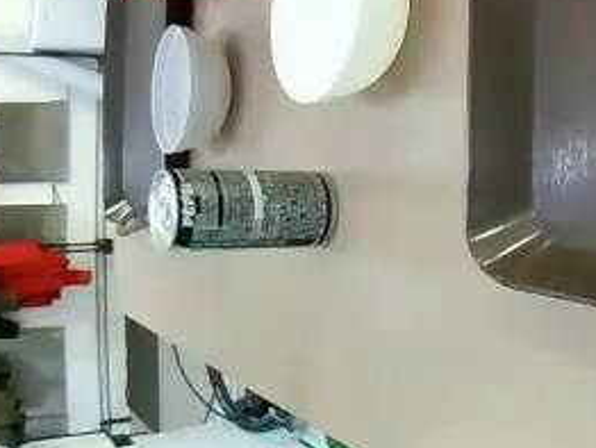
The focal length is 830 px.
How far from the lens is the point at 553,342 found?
35.7 centimetres

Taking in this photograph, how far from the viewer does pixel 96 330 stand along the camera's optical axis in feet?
15.01

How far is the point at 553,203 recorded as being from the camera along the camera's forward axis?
1.169 ft

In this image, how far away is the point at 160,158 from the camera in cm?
88.3

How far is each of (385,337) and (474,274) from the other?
98 mm

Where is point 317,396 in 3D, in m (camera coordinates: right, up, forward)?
(0.013, -0.121, 0.572)

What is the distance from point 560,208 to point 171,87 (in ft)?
1.49

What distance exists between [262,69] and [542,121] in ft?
1.10

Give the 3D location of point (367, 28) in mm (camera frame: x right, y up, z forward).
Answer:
(36, 106, 436)

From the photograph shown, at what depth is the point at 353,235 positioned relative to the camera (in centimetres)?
52.7

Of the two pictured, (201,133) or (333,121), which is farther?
(201,133)

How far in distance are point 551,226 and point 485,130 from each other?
0.05 metres

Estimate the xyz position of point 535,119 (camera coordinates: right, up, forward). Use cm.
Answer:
(10.8, 5.0, 36.7)

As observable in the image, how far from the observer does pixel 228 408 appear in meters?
1.03

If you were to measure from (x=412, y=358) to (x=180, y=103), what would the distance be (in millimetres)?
354

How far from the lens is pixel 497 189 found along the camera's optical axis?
370 millimetres

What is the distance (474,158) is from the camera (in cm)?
37.0

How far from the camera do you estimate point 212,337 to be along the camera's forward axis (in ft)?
2.54

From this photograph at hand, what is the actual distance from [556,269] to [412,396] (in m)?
0.15
